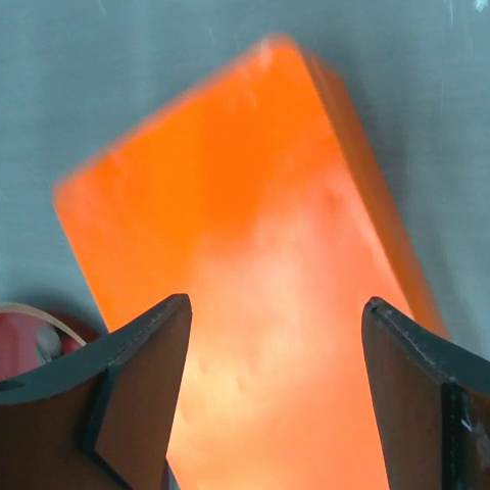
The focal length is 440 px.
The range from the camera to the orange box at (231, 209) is 25 centimeters.
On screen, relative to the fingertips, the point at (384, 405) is lower.
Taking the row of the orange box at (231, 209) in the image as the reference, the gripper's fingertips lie below it.
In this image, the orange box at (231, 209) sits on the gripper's left.
